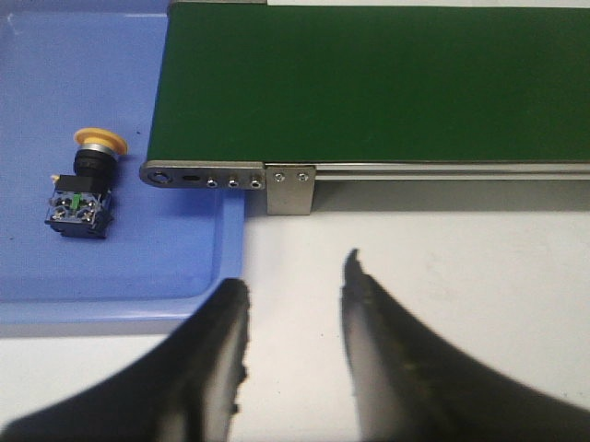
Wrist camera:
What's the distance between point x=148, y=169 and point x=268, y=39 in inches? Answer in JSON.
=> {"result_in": 5.3}
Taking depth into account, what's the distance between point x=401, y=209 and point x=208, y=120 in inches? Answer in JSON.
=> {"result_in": 6.6}
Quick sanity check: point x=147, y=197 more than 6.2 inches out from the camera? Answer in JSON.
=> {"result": true}
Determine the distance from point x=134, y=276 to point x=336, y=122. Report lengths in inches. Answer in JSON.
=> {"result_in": 7.1}
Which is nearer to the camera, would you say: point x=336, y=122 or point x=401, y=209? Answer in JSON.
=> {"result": "point x=336, y=122"}
